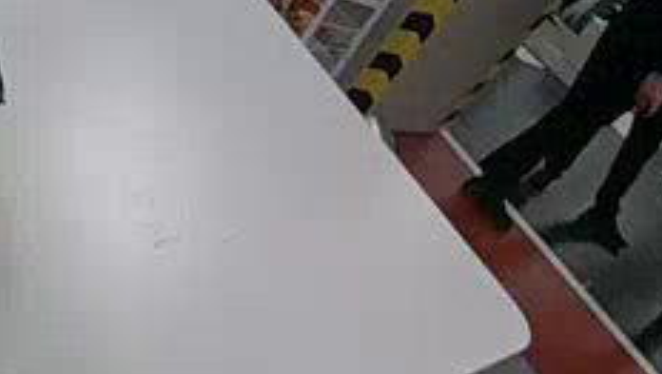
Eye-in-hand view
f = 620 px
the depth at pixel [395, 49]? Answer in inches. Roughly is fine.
100 inches
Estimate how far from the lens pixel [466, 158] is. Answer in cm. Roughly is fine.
327 centimeters
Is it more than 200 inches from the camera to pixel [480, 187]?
No
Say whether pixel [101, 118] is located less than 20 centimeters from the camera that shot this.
No
